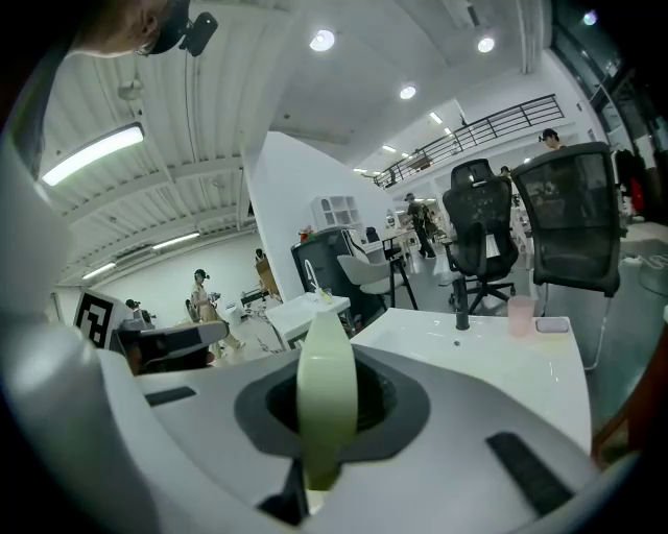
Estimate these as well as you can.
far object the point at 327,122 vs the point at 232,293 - The point at 327,122.
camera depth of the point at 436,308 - 142 cm.
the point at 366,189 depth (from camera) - 397 cm.
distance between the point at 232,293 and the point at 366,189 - 483 cm.
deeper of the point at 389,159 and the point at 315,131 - The point at 389,159.
